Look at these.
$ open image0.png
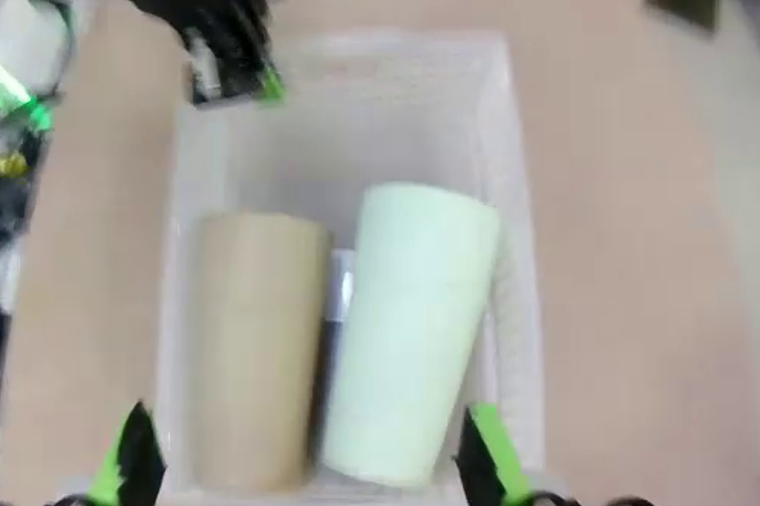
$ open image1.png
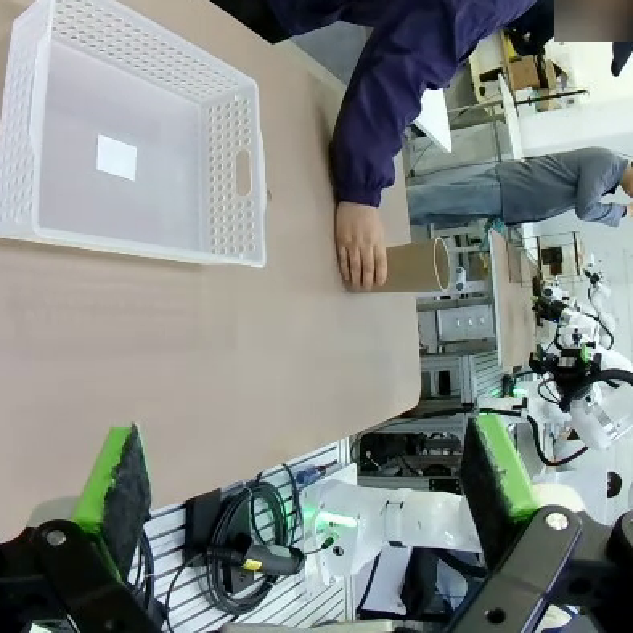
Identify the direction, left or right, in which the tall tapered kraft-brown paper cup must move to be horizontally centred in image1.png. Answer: left
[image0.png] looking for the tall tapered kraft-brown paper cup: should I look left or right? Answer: left
